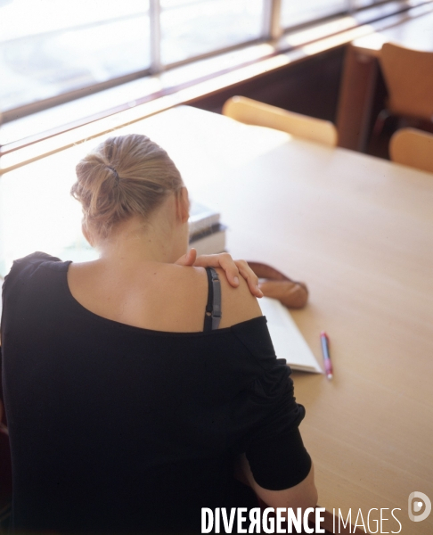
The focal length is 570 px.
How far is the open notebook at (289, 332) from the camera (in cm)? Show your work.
Edges: (263, 296), (306, 372)
Real span across the line of sight ≈ 17.8 cm
Span in pixels = √((306 − 263)² + (372 − 296)²) = 87 px
Depth = focal length × real span ÷ span in pixels = 570 × 17.8 ÷ 87 = 116.6 cm
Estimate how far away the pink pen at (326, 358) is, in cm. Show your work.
Edges: (323, 331), (329, 379)
Real span across the line of sight ≈ 9.7 cm
Span in pixels = √((329 − 323)² + (379 − 331)²) = 48 px
Depth = focal length × real span ÷ span in pixels = 570 × 9.7 ÷ 48 = 115.2 cm
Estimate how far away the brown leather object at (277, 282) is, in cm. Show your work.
Edges: (247, 262), (308, 294)
Real span across the line of sight ≈ 15.5 cm
Span in pixels = √((308 − 247)² + (294 − 262)²) = 69 px
Depth = focal length × real span ÷ span in pixels = 570 × 15.5 ÷ 69 = 128.0 cm
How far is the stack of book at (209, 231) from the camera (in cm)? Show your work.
Edges: (198, 202), (198, 255)
Real span across the line of sight ≈ 12.7 cm
Span in pixels = 255 − 202 = 53 px
Depth = focal length × real span ÷ span in pixels = 570 × 12.7 ÷ 53 = 136.6 cm
